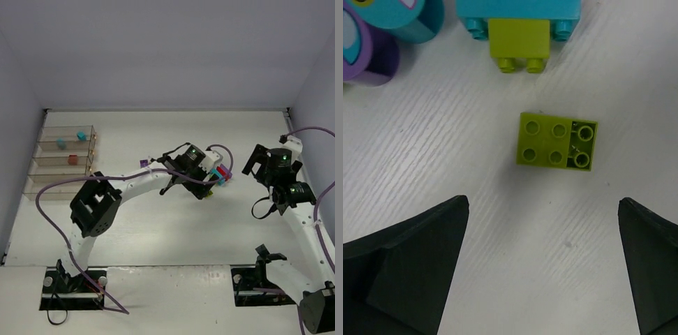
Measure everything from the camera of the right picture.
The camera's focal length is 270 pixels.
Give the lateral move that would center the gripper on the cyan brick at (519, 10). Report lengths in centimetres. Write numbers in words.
Left by one centimetre
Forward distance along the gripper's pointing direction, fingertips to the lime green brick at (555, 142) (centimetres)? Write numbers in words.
Four centimetres
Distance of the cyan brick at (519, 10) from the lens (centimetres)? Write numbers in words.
Fourteen centimetres
